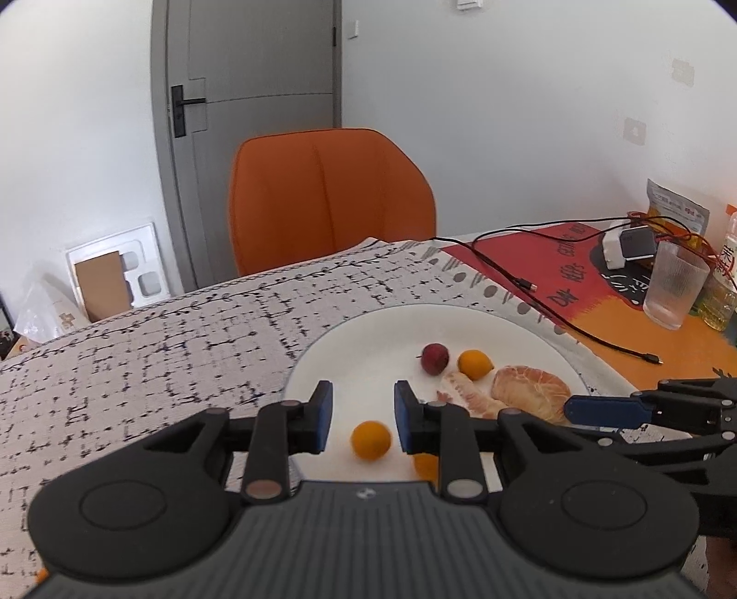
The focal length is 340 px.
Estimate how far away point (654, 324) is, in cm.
33.8
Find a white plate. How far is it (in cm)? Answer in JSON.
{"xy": [374, 350], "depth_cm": 26.7}
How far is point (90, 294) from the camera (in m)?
1.186
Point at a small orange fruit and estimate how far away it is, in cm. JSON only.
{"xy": [369, 437], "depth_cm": 19.3}
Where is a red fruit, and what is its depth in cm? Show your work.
Location: (433, 358)
Endpoints: (434, 343), (434, 375)
Size in pixels = 375 - 343 = 32 px
True size ~ 2.5 cm
Depth = focal length * true size / size in pixels = 340 * 2.5 / 32 = 26.6 cm
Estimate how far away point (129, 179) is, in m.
1.145
